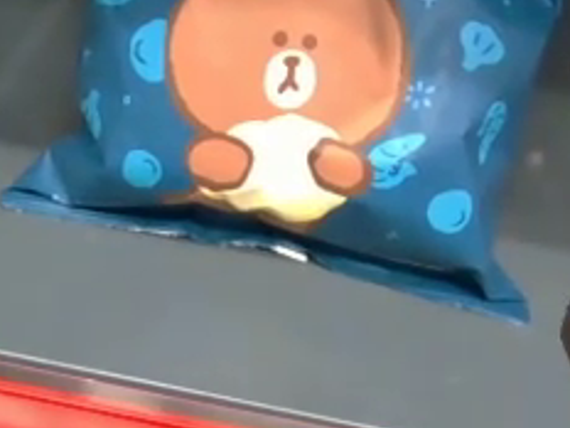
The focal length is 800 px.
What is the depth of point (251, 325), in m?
0.29
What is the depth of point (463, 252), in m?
0.31
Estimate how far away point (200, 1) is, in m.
0.27
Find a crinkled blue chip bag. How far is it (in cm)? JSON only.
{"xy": [320, 20], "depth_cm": 26.9}
